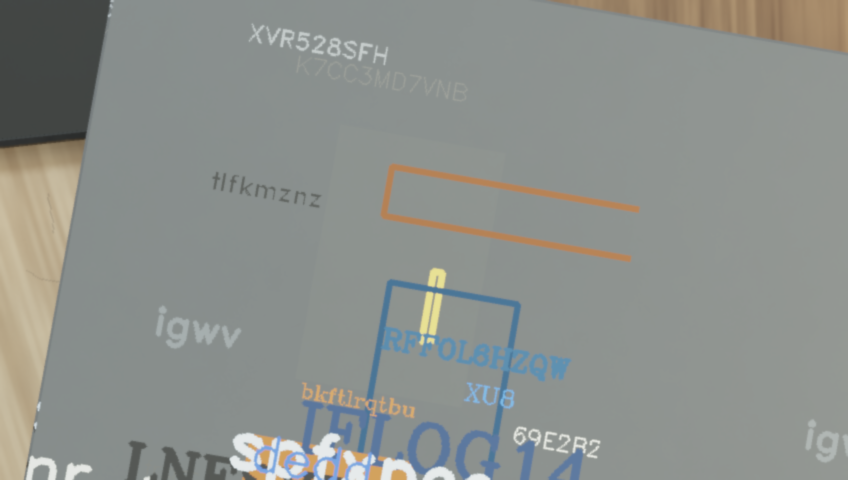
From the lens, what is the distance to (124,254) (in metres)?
0.441

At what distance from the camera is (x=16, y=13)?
530mm

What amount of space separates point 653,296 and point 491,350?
40mm

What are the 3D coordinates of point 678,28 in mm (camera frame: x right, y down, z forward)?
(60, -50, 443)

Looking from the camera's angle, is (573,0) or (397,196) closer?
(397,196)

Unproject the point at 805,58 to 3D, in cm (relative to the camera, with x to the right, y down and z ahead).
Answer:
(9.0, -4.3, 44.3)

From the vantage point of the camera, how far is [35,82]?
0.530 metres

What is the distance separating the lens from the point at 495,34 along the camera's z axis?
1.453 feet

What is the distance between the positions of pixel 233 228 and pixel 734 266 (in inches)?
4.63

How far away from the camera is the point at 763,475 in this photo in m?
0.439

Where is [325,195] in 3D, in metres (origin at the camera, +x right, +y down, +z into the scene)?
(-0.023, -0.010, 0.441)

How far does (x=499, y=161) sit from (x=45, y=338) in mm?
163

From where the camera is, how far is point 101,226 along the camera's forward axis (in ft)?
1.447

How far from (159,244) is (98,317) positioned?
0.022 metres

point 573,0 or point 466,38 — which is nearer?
point 466,38

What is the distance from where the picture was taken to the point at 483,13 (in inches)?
17.44

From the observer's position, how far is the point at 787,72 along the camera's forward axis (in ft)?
1.452

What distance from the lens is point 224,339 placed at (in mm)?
440

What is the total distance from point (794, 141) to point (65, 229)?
212 millimetres

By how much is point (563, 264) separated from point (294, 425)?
73mm
